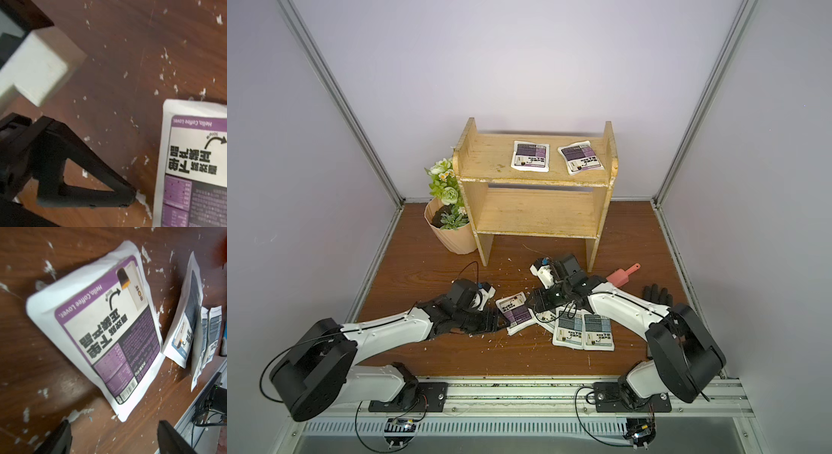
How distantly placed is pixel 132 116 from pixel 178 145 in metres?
0.066

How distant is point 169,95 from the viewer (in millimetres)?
226

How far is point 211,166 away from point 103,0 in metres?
0.228

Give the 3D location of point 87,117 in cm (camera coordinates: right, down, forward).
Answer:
(-2.3, 0.6, 30.8)

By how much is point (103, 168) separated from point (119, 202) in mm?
31

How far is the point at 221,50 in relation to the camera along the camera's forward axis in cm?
19.7

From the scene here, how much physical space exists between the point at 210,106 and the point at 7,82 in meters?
0.123

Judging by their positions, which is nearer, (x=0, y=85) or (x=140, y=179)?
(x=0, y=85)

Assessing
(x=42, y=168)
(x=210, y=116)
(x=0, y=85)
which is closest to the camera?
(x=0, y=85)

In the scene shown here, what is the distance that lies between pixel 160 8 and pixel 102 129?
12.1 centimetres

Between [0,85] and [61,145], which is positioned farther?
[61,145]

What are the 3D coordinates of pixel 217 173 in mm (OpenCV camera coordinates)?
(70, 37, 169)

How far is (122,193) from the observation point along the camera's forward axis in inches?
8.40

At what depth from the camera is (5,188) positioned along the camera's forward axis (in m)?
0.177

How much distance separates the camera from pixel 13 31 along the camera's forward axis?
0.160 meters

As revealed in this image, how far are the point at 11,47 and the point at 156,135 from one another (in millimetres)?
118

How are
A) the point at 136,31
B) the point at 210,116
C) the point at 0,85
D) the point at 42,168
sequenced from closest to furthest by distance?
the point at 0,85
the point at 210,116
the point at 42,168
the point at 136,31

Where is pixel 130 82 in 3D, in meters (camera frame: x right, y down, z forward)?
(0.019, -0.026, 0.269)

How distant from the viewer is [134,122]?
25.3 centimetres

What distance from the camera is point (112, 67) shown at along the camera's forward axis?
29.5 centimetres

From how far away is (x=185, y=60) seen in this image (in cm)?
22.3

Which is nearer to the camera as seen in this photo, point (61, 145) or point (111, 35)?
point (61, 145)

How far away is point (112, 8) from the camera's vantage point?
31.7 centimetres
